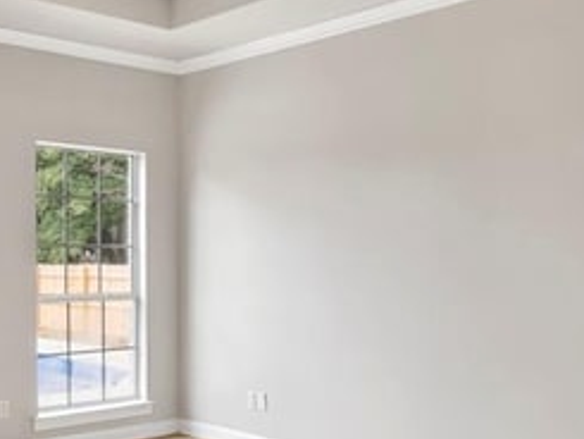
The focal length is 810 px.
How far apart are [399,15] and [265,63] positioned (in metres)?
1.08

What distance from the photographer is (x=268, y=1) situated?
4783mm

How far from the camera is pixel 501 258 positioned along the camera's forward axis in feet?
14.7

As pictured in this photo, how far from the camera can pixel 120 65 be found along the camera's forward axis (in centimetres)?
582

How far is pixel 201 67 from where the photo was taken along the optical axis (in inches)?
239

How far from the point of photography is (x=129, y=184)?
602 centimetres

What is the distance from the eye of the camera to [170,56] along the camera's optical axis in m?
6.01

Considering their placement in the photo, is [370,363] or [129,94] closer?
[370,363]

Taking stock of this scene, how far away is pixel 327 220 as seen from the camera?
5257mm

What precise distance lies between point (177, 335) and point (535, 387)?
277 centimetres

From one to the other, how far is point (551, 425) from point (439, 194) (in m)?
1.36

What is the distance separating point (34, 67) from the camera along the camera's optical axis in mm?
5311

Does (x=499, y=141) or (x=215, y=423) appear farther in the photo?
(x=215, y=423)

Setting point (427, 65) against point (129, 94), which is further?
point (129, 94)

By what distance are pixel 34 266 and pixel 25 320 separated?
1.22 feet

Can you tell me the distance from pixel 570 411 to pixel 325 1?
2.57 m

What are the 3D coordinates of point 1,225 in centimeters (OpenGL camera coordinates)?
(-190, -4, -510)

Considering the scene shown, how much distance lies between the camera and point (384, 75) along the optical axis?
5.03m

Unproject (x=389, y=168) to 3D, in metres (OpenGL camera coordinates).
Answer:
(0.56, 0.30, -4.98)

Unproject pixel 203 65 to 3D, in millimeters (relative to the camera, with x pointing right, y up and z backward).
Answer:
(-670, 1135, -6036)

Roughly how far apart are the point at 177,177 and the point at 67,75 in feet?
3.85
